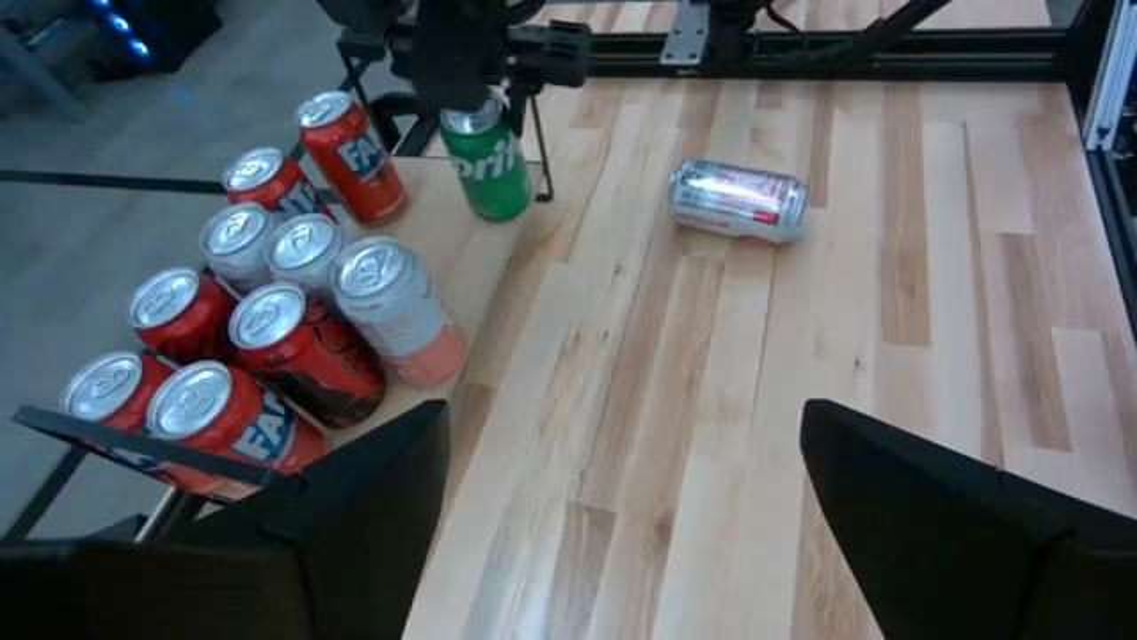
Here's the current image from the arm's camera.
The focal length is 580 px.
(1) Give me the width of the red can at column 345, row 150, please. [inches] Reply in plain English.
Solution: The physical width of the red can at column 345, row 150 comes out to 2 in.
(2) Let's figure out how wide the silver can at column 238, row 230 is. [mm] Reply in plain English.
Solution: The silver can at column 238, row 230 measures 60 mm across.
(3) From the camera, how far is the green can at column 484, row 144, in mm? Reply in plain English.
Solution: The green can at column 484, row 144 is at a depth of 502 mm.
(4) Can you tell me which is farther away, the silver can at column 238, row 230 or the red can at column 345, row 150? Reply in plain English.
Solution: Between the silver can at column 238, row 230 and the red can at column 345, row 150, the greater distance from the camera belongs to the red can.
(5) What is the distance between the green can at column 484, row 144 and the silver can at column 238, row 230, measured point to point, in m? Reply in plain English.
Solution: The segment joining the green can at column 484, row 144 and the silver can at column 238, row 230 has a length of 0.21 m.
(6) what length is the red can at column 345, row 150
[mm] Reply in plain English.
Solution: The longest measurement of the red can at column 345, row 150 is around 131 mm.
